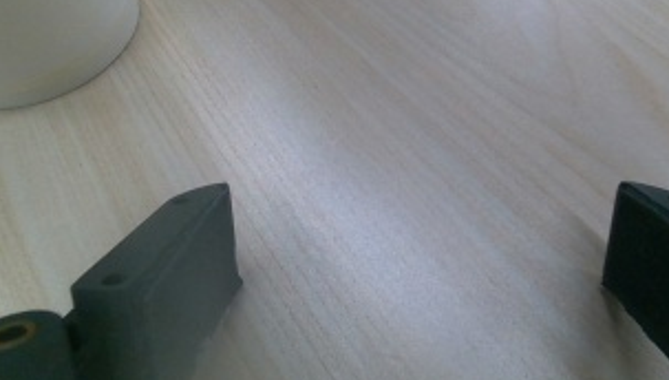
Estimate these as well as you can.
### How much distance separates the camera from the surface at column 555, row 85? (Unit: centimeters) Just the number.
12.4

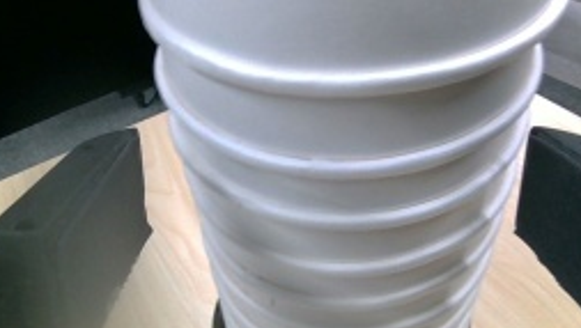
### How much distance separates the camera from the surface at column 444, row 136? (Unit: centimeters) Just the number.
8.7

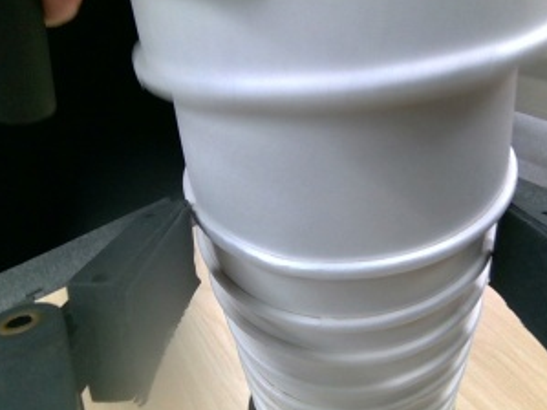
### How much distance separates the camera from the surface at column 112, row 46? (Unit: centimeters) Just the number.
106.7

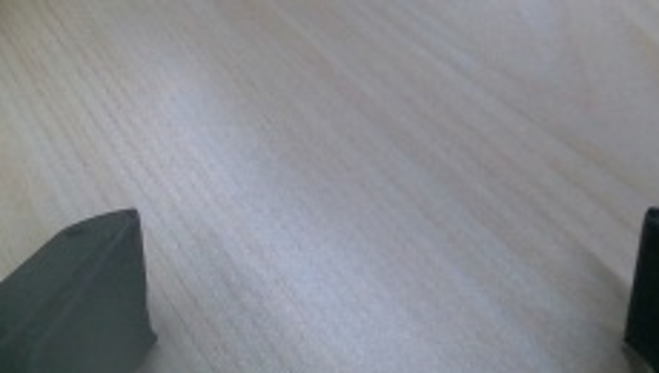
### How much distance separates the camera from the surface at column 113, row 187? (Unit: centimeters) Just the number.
11.9

